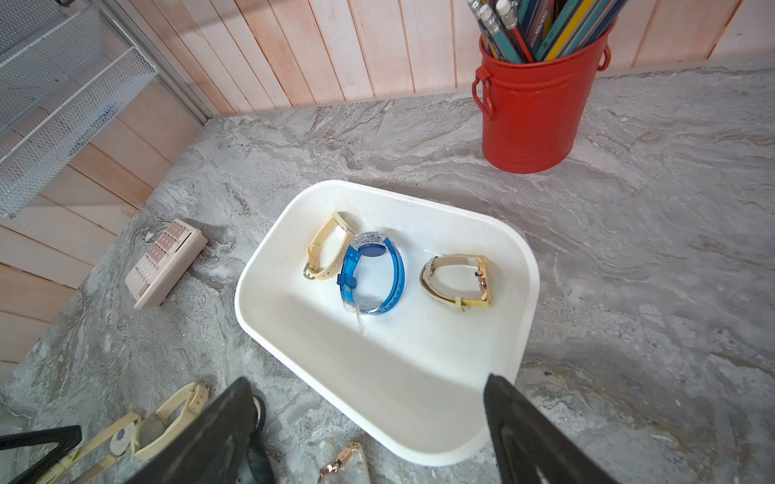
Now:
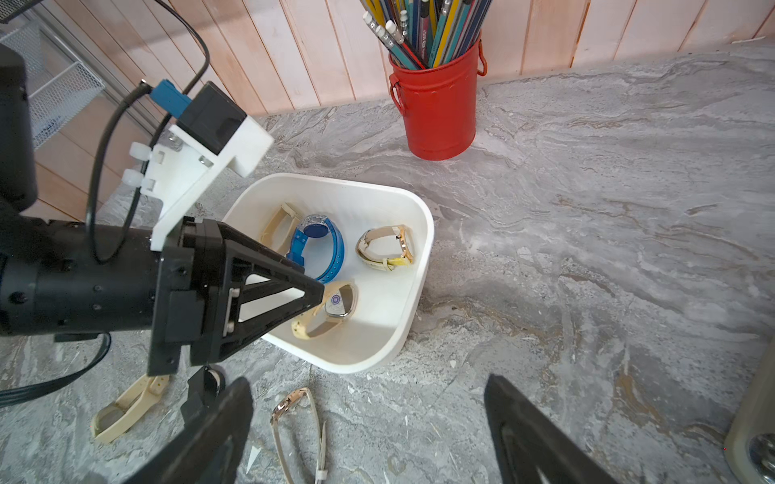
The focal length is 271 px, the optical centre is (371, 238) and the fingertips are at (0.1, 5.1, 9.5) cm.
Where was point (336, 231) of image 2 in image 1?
[396, 254]
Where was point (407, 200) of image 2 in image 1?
[497, 232]
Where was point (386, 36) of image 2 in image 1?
[492, 20]
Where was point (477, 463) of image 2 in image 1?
out of view
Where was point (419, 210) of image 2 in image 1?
[514, 247]
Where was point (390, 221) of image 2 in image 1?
[466, 250]
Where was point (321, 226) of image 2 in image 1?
[379, 246]
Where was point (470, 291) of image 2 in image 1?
[570, 353]
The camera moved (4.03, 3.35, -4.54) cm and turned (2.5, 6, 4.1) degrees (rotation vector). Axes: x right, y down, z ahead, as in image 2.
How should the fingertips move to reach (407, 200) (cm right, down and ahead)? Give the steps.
In image 1: (497, 232)
Lens distortion: small
Corrected for the turn = (497, 232) rotated by (-2.5, -6, -4.1) degrees = (464, 236)
Shift in x = 464 - 407 = 57 px
Pixels from centre = 464 - 371 = 93 px
Depth = (focal length * move right - pixels from centre * move ahead) / shift = (271 * 4.03 - 93 * (-4.54)) / 57 = (1092.13 - (-422.22)) / 57 = 1514.35 / 57 = 26.6 cm
Right of the camera ~ 3.5 cm
Down from the camera ~ -3.5 cm
Offset = (right, down, depth) - fingertips = (3.5, -3.5, 26.6) - (0.1, 5.1, 9.5) = (3.4, -8.6, 17.1) cm
Between the fingers? no
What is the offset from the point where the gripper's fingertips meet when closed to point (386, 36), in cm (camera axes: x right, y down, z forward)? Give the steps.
In image 1: (492, 20)
Lens distortion: small
Corrected for the turn = (492, 20) rotated by (-2.5, -6, -4.1) degrees = (442, 40)
Shift in x = 442 - 386 = 56 px
Pixels from centre = 442 - 371 = 71 px
Depth = (focal length * move right - pixels from centre * move ahead) / shift = (271 * 4.03 - 71 * (-4.54)) / 56 = (1092.13 - (-322.34)) / 56 = 1414.47 / 56 = 25.3 cm
Right of the camera ~ 1.4 cm
Down from the camera ~ -17.6 cm
Offset = (right, down, depth) - fingertips = (1.4, -17.6, 25.3) - (0.1, 5.1, 9.5) = (1.3, -22.7, 15.8) cm
Between the fingers? no
